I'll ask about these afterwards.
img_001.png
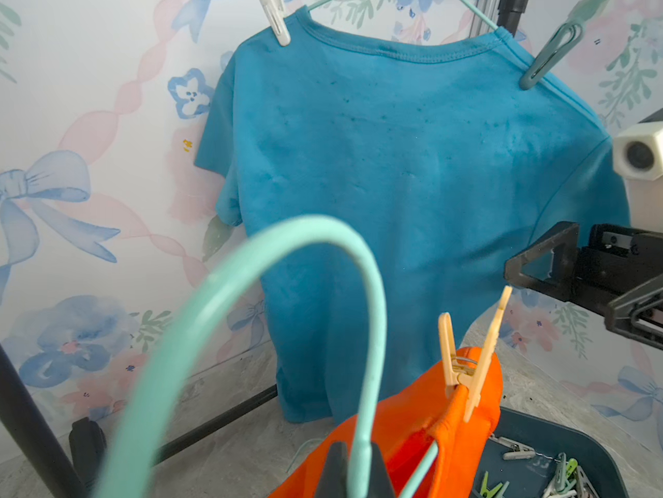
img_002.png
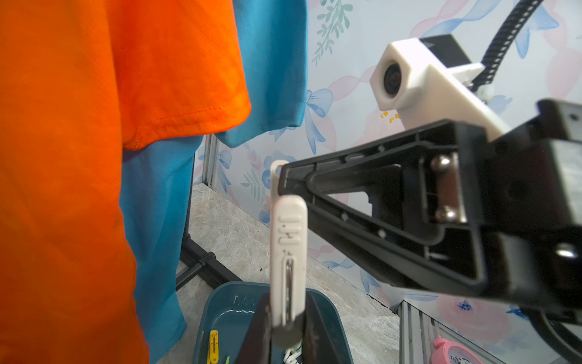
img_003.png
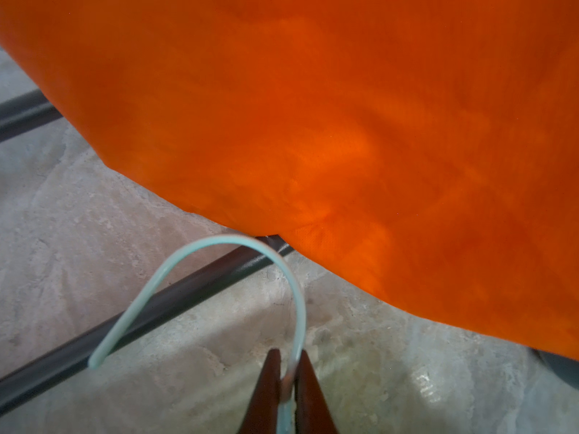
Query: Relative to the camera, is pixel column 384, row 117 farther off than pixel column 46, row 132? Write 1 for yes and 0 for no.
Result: 0
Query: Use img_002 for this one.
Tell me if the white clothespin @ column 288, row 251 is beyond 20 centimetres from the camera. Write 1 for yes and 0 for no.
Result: 0
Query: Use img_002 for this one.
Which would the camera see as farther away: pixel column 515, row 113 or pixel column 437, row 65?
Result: Farther: pixel column 515, row 113
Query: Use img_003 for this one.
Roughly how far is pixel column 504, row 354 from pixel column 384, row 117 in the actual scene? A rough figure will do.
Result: Around 23 centimetres.
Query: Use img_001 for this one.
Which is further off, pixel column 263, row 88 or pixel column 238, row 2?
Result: It's pixel column 238, row 2.
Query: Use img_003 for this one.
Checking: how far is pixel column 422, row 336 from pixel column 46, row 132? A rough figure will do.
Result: Best guess: 34 centimetres.
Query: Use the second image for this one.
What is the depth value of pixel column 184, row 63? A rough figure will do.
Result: About 13 centimetres.
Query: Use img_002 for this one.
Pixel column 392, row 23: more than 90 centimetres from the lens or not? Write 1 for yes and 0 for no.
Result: 0
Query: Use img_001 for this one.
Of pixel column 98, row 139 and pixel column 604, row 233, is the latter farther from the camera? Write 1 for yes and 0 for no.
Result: 0
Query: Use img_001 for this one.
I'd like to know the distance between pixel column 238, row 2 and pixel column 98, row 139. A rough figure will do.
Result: Roughly 24 centimetres in a straight line.
